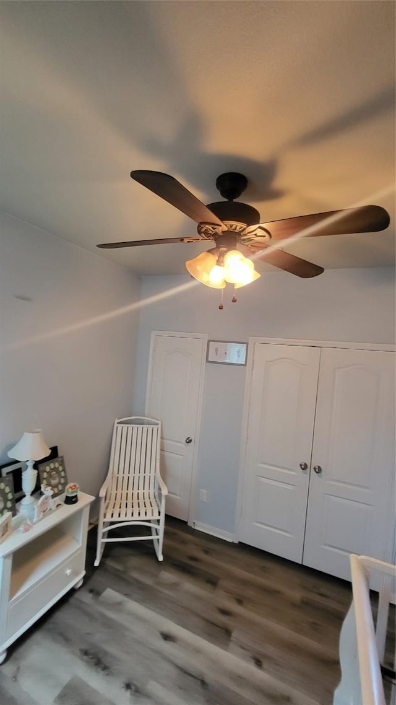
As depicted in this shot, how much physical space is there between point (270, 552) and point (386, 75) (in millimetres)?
3228

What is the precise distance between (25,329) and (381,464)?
282cm

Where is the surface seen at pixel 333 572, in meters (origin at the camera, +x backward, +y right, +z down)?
(-2.53, 1.12, 1.81)

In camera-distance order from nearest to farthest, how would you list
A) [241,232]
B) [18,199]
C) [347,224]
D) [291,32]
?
[291,32] → [347,224] → [241,232] → [18,199]

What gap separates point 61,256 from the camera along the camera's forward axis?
2.37 m

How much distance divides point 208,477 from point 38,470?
153cm

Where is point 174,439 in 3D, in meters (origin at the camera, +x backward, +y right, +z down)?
(-3.17, -0.25, 0.90)

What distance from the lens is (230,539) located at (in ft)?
9.54

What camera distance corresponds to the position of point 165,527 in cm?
306

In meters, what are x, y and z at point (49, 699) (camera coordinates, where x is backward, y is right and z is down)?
(-1.52, -0.74, 1.72)

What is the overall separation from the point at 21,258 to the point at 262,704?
9.66 ft

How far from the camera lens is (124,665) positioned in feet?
5.61

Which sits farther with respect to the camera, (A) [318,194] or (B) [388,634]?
(B) [388,634]

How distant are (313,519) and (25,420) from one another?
2.44 m

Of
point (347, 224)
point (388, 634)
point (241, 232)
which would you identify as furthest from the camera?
point (388, 634)

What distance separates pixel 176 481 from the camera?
124 inches

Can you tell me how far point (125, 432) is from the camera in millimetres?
3049

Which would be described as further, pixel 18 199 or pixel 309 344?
pixel 309 344

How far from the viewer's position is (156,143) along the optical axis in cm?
114

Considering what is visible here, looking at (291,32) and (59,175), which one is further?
(59,175)

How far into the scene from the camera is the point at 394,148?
1.07 metres

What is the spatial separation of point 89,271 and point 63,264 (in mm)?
275

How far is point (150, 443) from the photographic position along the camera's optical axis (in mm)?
3088
